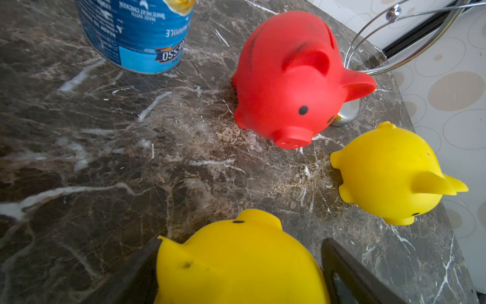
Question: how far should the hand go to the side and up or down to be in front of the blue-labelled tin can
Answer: Left 7.5 cm, up 10.5 cm

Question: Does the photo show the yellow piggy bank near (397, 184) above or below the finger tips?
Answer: Above

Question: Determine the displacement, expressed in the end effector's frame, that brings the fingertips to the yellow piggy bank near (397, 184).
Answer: Right 17.8 cm, down 3.0 cm, forward 9.4 cm

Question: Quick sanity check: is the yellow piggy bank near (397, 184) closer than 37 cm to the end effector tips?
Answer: Yes

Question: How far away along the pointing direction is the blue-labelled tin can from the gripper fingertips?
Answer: 8.3 cm

